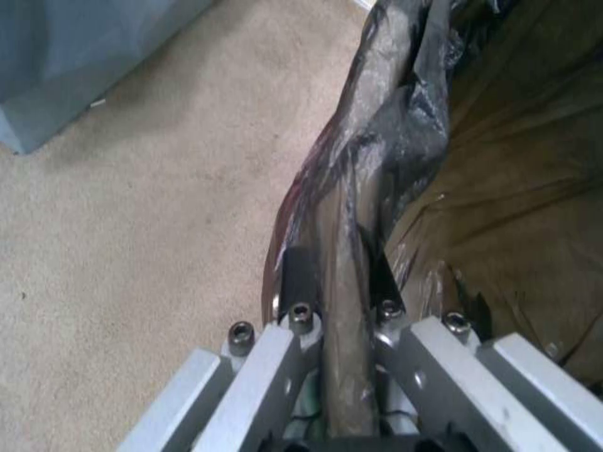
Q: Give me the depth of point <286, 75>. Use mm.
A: Estimated at 586 millimeters.
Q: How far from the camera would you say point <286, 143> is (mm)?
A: 512 millimeters from the camera.
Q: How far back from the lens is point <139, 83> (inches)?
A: Its depth is about 18.6 inches.
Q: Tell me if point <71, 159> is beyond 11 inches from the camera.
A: yes
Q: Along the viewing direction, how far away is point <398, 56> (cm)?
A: 13.2 centimeters, roughly.
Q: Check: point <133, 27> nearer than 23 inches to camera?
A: yes
